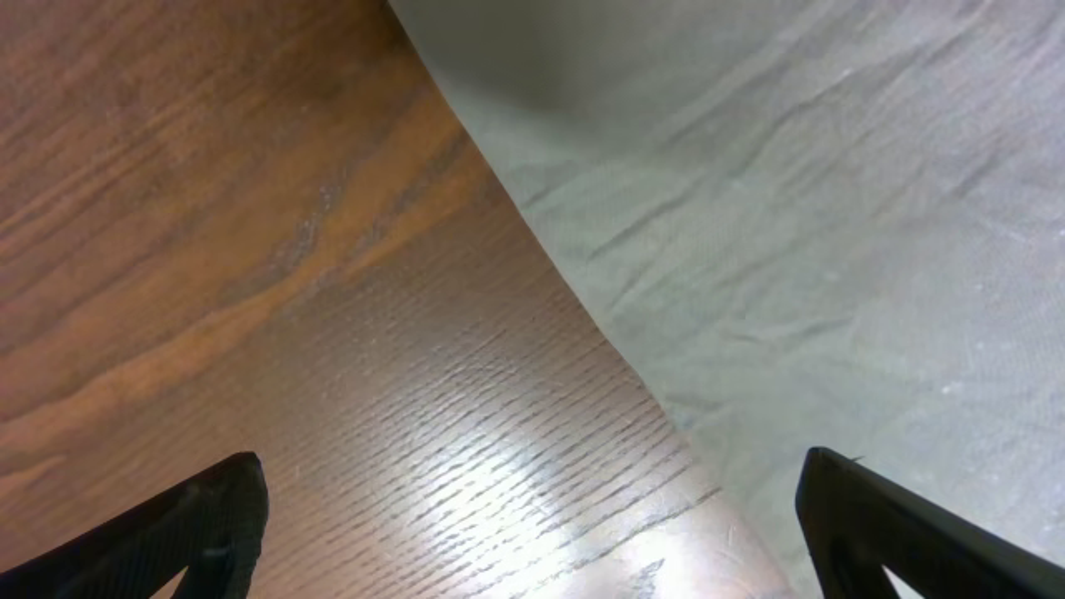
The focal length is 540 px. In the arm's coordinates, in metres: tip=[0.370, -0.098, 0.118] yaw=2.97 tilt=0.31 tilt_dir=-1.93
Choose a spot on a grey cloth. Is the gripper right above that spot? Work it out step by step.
Grey cloth: pixel (777, 163)
Spot straight below the gripper: (511, 345)
Gap right in the picture: about 0.093 m
Gap up in the picture: about 0.070 m
Picture right, in the arm's axes = (cos(yaw), sin(yaw)) = (cos(2.97), sin(2.97)) = (-0.985, 0.171)
Picture up, in the arm's axes = (-sin(yaw), cos(yaw)) = (-0.171, -0.985)
Move = gap right * picture right + gap up * picture up = 0.093 * (-0.985, 0.171) + 0.070 * (-0.171, -0.985) = (-0.104, -0.053) m
Goal = tip + move = (0.370, -0.098) + (-0.104, -0.053) = (0.266, -0.151) m
Distance to move = sqrt((-0.104)^2 + (-0.053)^2) = 0.117 m
Lined up (within 0.02 m)? 0.117 >= 0.02, so no
